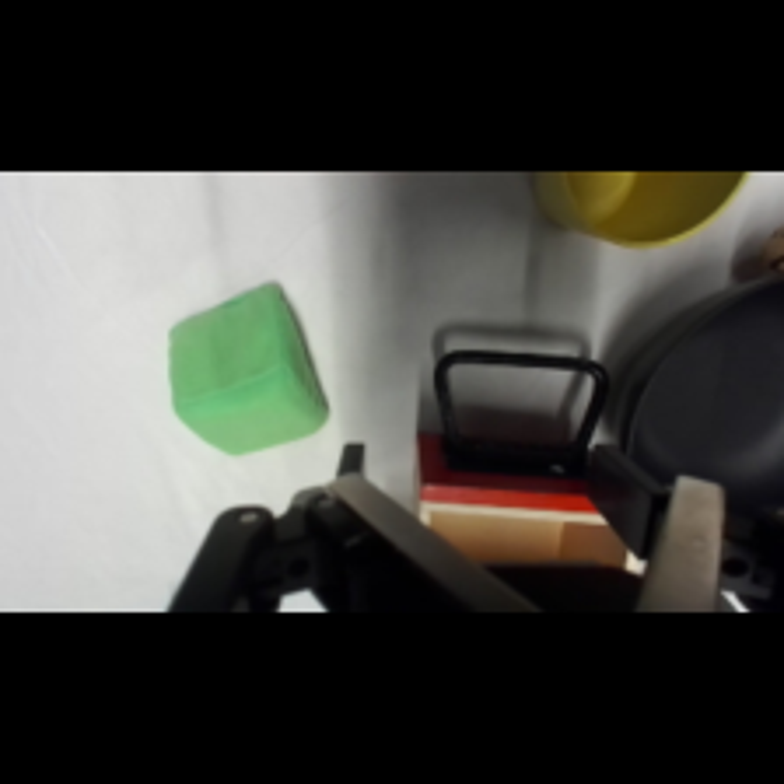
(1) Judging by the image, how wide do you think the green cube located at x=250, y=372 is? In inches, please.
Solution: 3.4 in wide.
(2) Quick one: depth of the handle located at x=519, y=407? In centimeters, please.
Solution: Close to 29.4 cm.
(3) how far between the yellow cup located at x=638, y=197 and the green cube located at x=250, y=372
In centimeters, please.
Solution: Close to 24.5 cm.
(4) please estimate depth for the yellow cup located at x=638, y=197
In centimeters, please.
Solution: Depth: 24.1 cm.
